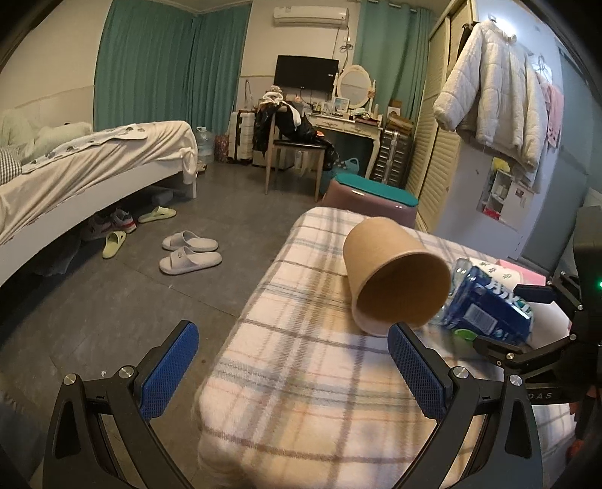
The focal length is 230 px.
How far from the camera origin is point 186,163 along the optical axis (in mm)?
1352

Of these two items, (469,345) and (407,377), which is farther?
(469,345)

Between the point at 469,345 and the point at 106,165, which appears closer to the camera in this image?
the point at 469,345

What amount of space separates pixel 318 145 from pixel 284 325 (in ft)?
5.50

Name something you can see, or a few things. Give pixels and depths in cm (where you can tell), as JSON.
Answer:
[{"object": "plaid-covered table", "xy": [301, 376], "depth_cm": 14.9}, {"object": "teal seat", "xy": [373, 196], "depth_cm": 68.8}, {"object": "brown paper cup", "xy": [391, 275], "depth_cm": 22.9}, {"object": "white jacket", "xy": [497, 87]}, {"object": "bed", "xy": [75, 166]}, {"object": "blue-labelled plastic bottle", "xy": [489, 305]}]

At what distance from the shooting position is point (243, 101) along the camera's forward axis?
2495 millimetres

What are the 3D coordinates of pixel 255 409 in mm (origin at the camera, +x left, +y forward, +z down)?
(23, 124, 96)

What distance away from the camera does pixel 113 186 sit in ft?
2.93

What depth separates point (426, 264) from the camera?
18.3cm

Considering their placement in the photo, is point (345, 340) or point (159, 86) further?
point (159, 86)

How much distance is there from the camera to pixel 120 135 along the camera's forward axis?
0.84 meters

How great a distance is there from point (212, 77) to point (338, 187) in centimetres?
314.3

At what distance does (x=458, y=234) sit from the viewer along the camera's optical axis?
3.506 ft

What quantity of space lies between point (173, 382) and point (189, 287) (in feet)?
2.96

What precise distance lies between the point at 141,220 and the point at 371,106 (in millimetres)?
2418

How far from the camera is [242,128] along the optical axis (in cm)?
229.9

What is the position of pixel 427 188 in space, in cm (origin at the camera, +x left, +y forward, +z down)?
(-107.9, 156.0, -55.3)

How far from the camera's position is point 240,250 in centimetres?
116.0
